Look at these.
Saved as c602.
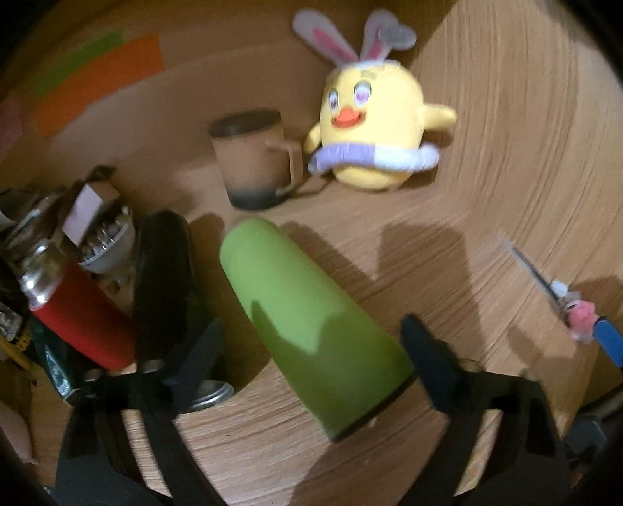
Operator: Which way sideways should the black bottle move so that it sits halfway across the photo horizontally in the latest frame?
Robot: Right
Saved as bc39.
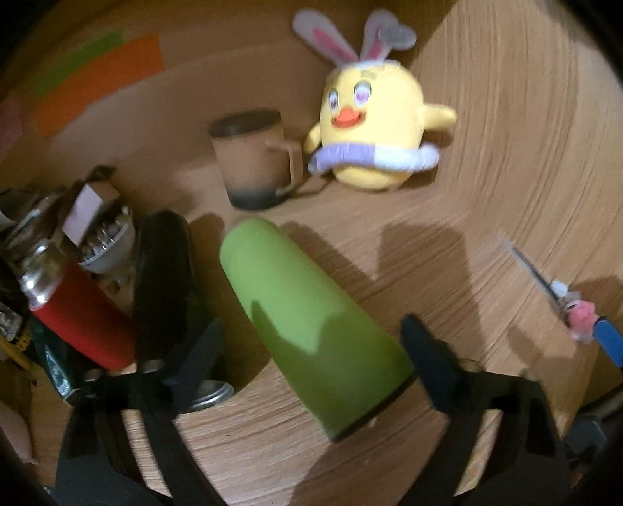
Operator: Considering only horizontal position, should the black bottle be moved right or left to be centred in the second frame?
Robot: Right
